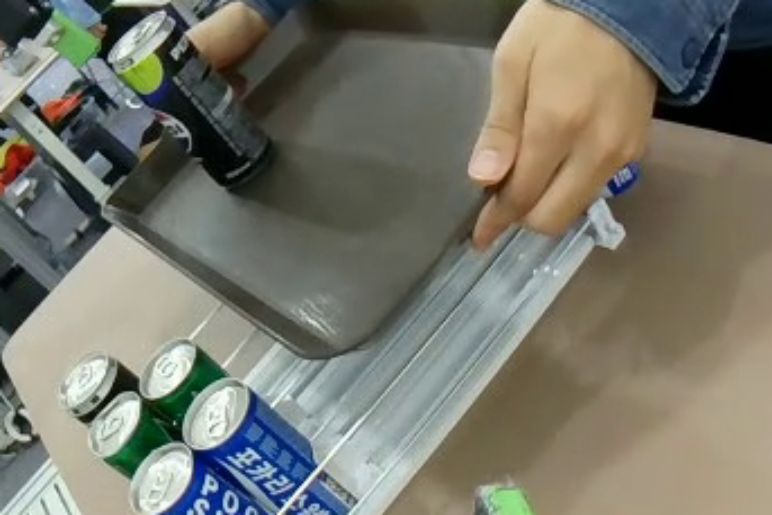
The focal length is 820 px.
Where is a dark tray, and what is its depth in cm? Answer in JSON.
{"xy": [372, 102], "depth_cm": 59.5}
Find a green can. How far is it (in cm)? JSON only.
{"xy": [181, 367], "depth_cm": 56.0}
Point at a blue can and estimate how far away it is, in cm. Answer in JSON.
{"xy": [181, 495], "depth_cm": 48.0}
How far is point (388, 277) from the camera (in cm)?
47.2
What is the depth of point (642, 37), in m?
0.392
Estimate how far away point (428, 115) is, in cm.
54.5
